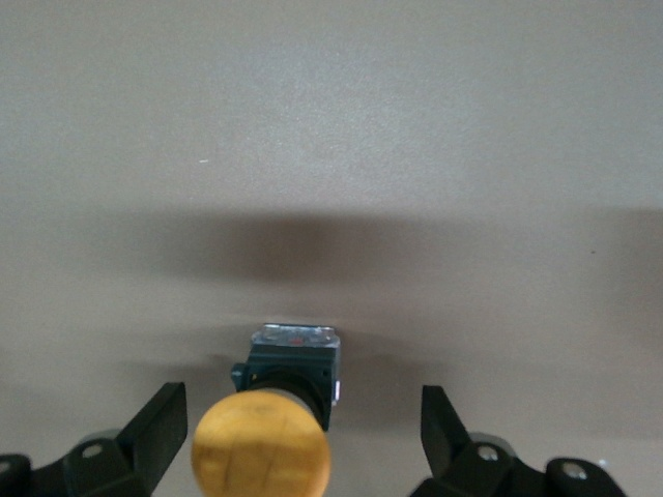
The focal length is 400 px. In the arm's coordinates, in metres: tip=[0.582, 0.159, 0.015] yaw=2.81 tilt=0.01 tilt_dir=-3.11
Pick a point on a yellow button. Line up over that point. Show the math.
Yellow button: pixel (261, 445)
Spot straight below the gripper: (307, 395)
Offset right in the picture ≈ -0.009 m
Offset up in the picture ≈ 0.015 m (measured parallel to the ground, though from here the point appears below the landing spot)
Picture right, in the arm's axes = (cos(yaw), sin(yaw)) = (cos(2.81), sin(2.81)) = (-0.946, 0.326)
Picture up, in the arm's axes = (-sin(yaw), cos(yaw)) = (-0.326, -0.946)
Move = offset right × picture right + offset up × picture up = -0.009 × (-0.946, 0.326) + 0.015 × (-0.326, -0.946) = (0.004, -0.017) m
Goal = tip + move = (0.582, 0.159) + (0.004, -0.017) = (0.586, 0.142) m
Length of the move = √(0.004² + (-0.017)²) = 0.017 m
Lined up before the move (within 0.02 m)? 0.017 < 0.02, so yes
